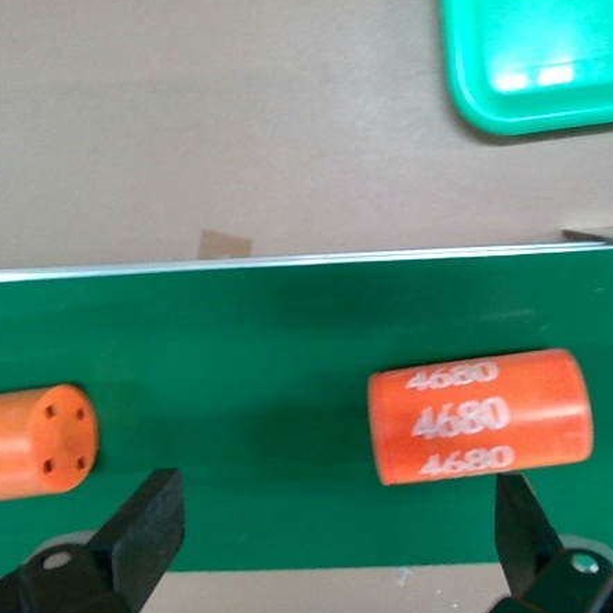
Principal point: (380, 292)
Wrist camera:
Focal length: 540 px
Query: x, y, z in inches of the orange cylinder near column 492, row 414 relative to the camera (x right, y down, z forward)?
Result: 1.7, 1.9, 8.1
